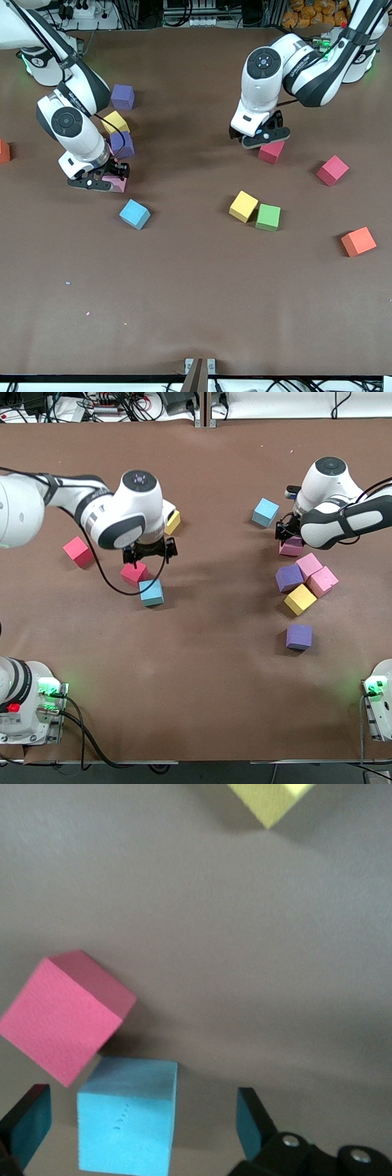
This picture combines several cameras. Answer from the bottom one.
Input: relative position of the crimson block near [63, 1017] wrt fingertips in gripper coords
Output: It needs 0.050 m left, 0.039 m up and 0.030 m forward.
